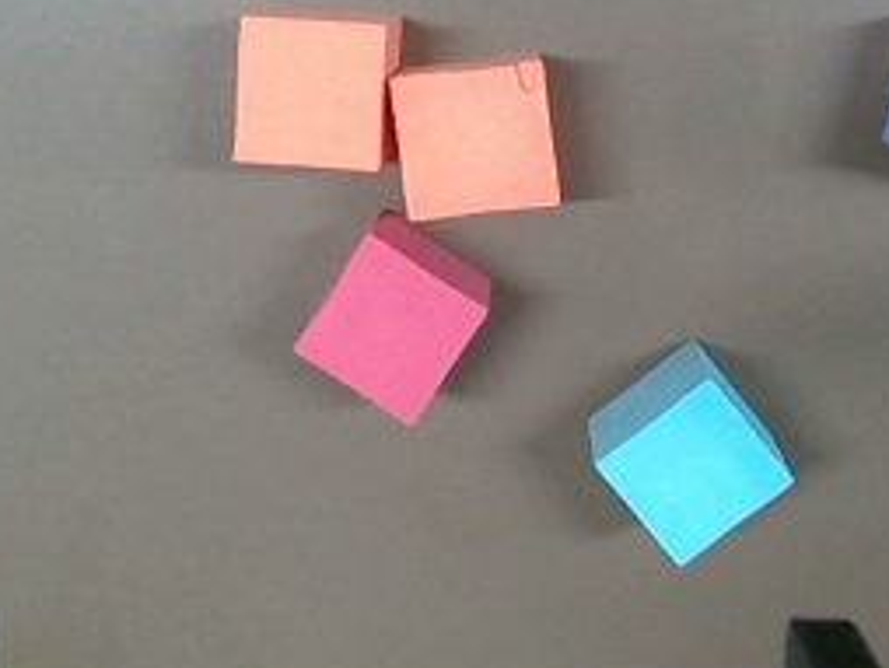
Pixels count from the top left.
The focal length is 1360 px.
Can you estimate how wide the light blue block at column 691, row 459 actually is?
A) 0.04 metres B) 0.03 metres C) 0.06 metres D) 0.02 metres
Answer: C)
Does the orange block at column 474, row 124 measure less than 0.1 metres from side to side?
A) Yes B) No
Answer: A)
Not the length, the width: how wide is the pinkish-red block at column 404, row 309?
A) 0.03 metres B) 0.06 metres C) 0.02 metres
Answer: B)
